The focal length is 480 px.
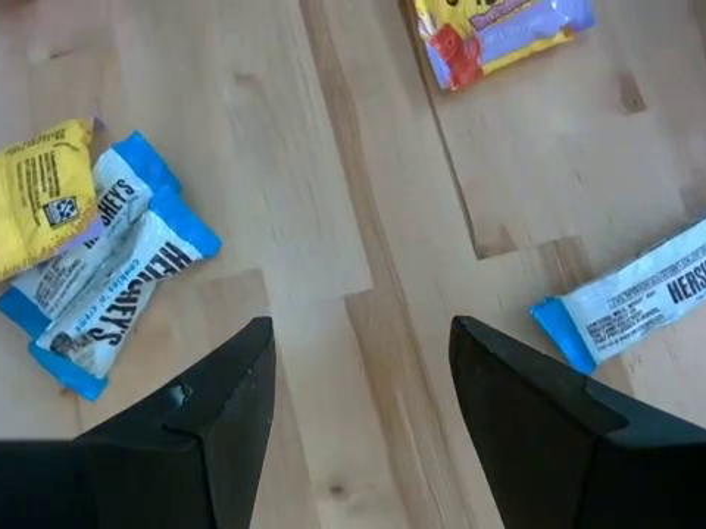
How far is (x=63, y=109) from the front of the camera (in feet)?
0.701

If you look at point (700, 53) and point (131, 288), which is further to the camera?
point (700, 53)

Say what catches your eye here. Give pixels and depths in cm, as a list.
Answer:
- yellow packet (8,206): 17.4 cm

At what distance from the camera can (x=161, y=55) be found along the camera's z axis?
216mm

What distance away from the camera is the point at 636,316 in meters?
0.182

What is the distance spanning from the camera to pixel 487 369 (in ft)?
0.298

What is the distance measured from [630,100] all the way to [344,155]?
0.124 metres

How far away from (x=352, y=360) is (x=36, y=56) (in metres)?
0.205

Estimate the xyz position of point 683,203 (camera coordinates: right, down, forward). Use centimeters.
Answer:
(13.6, -2.5, 20.1)

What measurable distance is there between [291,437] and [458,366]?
4.22 inches

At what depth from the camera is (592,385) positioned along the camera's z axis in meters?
0.076

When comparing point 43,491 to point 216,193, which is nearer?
point 43,491

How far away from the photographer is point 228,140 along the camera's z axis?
0.688 ft

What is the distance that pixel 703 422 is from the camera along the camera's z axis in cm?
18.9

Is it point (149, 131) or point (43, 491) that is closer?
point (43, 491)

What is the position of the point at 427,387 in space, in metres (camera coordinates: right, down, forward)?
(0.029, 0.049, 0.193)

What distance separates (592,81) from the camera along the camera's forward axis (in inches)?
8.25

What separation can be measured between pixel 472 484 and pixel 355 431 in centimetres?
4.9
